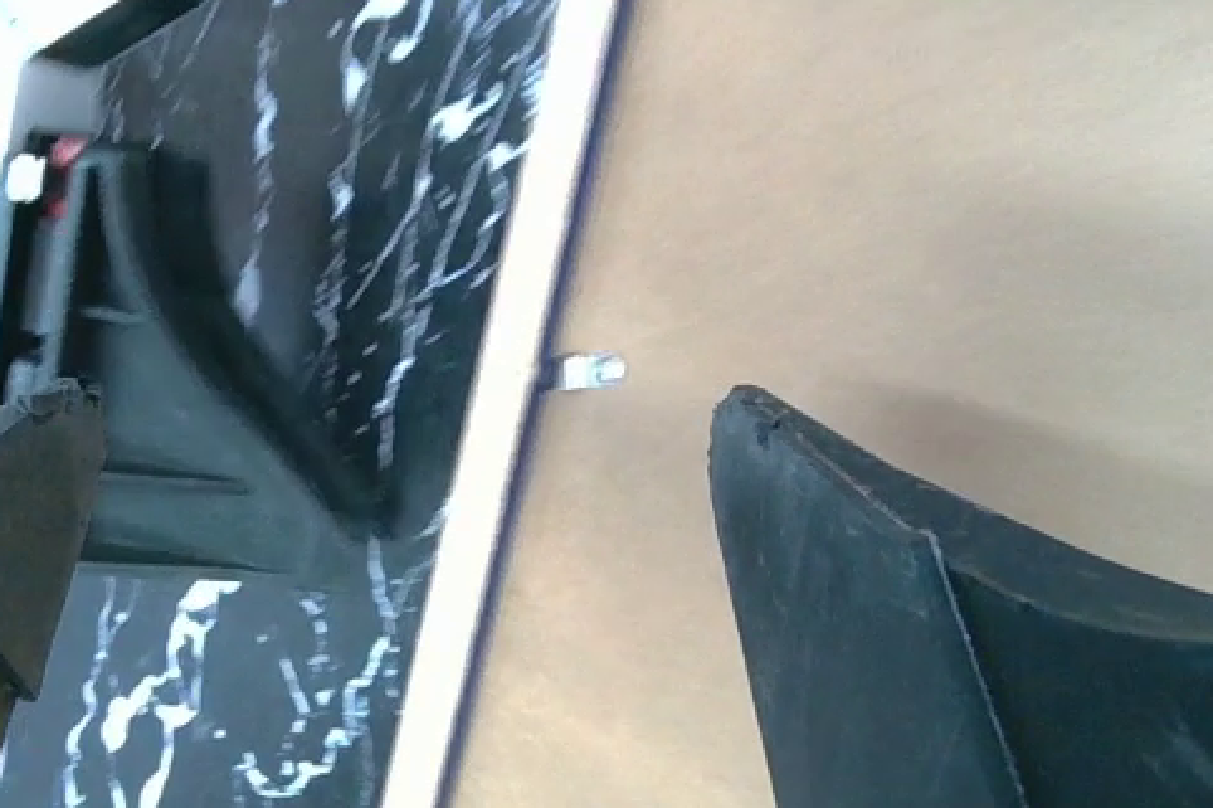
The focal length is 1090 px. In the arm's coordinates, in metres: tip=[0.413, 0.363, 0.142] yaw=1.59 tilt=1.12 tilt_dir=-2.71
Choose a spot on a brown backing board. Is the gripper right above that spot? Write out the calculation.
Brown backing board: at (1053, 195)
Going straight down, the gripper lands at: (751, 400)
Error right in the image ≈ 0.063 m
Error up in the image ≈ 0.038 m
Image right, in the arm's axes = (cos(yaw), sin(yaw)) = (cos(1.59), sin(1.59)) = (-0.019, 1.000)
Image up, in the arm's axes = (-sin(yaw), cos(yaw)) = (-1.000, -0.019)
Move = error right × image right + error up × image up = 0.063 × (-0.019, 1.000) + 0.038 × (-1.000, -0.019) = (-0.039, 0.062) m
Target = tip + move = (0.413, 0.363) + (-0.039, 0.062) = (0.374, 0.425) m
Distance to move = √((-0.039)² + 0.062²) = 0.073 m
Lined up (within 0.02 m)? 0.073 ≥ 0.02, so no
